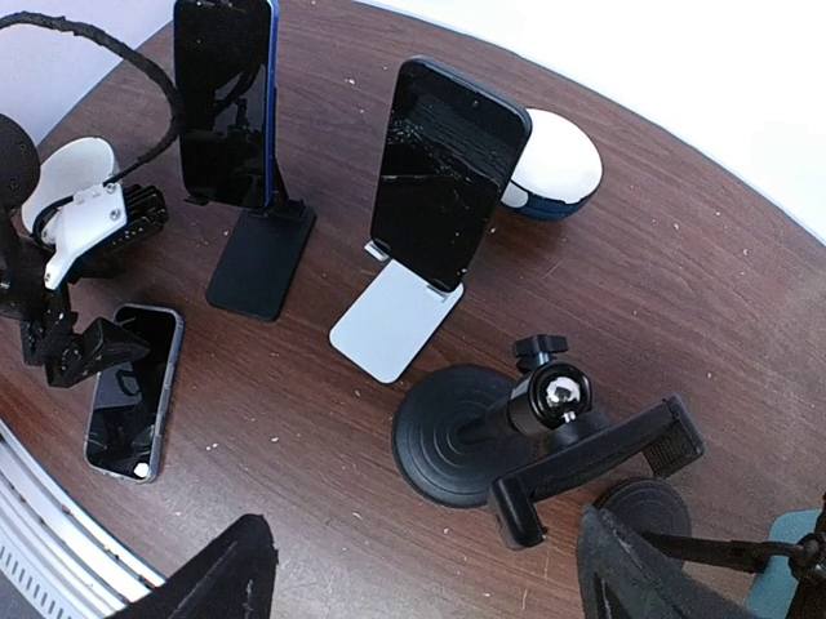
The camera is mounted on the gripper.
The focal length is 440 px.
Forward distance along the approach axis, fingertips to the white stand at 396,315?
=> Looking down the gripper's axis, the fingertips are behind the white stand at 396,315 by 26.4 centimeters.
What side-to-side motion aligns the claw with the white stand at 396,315?
=> The lateral shift required before the jaws line up with the white stand at 396,315 is 2.1 centimeters to the left.
How should I move, left or right, to get my gripper in line with the phone at 130,402?
=> To bring the tool in line with the phone at 130,402, nudge it left.
how far do the fingers have to go forward to get to the phone at 130,402
=> Projected onto the approach axis, the distance from the fingertips to the phone at 130,402 comes to 18.5 centimeters.
